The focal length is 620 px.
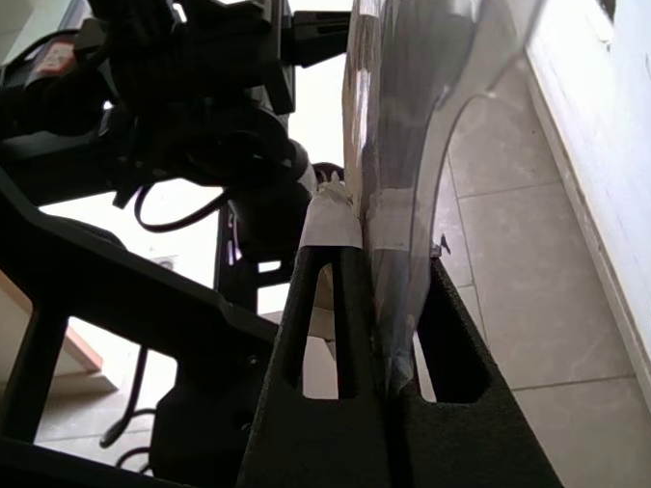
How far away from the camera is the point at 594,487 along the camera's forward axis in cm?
123.8

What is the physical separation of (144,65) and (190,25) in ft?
0.137

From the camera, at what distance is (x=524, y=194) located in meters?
1.749

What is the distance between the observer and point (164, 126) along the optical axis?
0.437 meters

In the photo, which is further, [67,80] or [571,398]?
[571,398]

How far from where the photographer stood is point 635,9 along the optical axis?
998mm

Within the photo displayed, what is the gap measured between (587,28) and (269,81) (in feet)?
3.578

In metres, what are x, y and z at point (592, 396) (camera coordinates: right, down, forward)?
(0.568, 0.324, 1.344)

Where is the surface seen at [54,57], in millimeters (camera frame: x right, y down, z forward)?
(-192, -133, 435)

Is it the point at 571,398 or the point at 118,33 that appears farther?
the point at 571,398

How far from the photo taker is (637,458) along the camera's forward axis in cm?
124.6

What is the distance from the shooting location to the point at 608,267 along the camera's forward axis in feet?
4.562

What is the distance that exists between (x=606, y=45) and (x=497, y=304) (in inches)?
25.64

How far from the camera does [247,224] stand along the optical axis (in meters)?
0.521

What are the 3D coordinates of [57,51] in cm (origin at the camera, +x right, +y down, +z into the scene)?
(-19.1, -13.7, 43.6)

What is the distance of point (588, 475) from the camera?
125.3cm

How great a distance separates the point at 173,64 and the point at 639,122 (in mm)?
919

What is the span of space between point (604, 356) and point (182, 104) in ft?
4.080

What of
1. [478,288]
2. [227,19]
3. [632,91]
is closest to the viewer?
[227,19]

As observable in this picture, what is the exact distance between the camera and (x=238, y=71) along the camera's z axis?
0.399 metres

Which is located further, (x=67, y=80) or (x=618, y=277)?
(x=618, y=277)

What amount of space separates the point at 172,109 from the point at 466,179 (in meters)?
1.534

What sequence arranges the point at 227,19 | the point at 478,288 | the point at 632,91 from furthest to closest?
1. the point at 478,288
2. the point at 632,91
3. the point at 227,19
